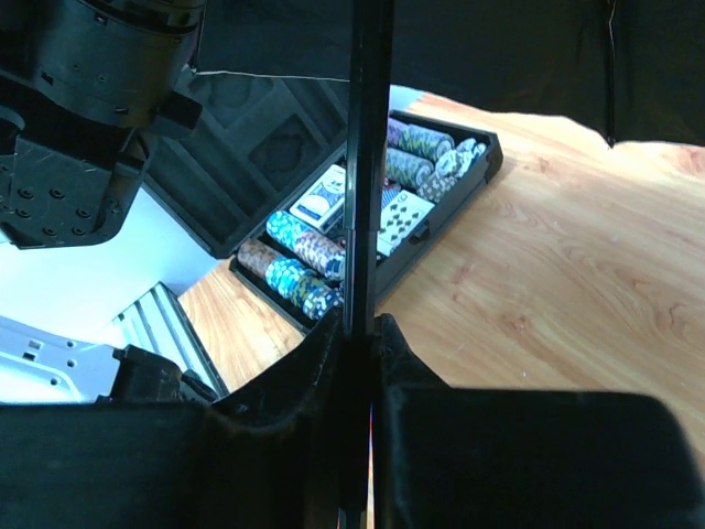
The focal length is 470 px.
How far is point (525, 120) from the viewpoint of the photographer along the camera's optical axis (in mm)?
636

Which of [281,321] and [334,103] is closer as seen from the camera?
[281,321]

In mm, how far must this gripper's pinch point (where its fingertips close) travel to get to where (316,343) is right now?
39

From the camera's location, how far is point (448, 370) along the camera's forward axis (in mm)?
457

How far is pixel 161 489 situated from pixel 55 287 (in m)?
0.763

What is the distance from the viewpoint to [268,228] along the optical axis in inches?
24.79

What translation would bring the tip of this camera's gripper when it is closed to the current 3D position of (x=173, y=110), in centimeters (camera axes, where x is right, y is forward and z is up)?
(-8.1, 6.3, 8.5)

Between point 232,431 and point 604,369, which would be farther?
point 604,369

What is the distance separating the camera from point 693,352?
37.3 centimetres

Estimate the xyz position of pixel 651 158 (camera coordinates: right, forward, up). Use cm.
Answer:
(33.7, 51.0, 12.0)

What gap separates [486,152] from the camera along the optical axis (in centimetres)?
56.3

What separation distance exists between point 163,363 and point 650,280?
46.2cm

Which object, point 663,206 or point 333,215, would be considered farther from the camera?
point 333,215

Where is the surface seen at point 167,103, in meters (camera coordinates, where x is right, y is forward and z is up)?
(-0.081, 0.211, 0.071)

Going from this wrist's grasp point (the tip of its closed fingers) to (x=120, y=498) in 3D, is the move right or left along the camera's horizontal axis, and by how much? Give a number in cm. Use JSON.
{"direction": "left", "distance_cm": 1.7}

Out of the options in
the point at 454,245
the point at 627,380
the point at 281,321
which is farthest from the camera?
the point at 281,321

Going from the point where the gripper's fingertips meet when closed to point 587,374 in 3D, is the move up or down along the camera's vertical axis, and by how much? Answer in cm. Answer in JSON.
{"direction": "down", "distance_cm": 7.8}

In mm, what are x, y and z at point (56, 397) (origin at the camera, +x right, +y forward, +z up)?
(-238, 392, -107)

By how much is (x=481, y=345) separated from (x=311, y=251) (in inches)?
8.93

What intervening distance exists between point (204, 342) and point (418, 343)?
0.976ft

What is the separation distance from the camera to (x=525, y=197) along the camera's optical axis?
1.809ft

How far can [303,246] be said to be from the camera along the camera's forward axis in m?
0.579

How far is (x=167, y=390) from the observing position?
1.463 feet

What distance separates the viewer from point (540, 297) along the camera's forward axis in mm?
464

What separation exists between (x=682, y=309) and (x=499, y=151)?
0.894 feet

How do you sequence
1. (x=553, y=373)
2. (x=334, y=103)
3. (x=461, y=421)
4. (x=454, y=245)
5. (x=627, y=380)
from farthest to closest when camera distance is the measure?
(x=334, y=103), (x=454, y=245), (x=553, y=373), (x=627, y=380), (x=461, y=421)

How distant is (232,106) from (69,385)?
37.3cm
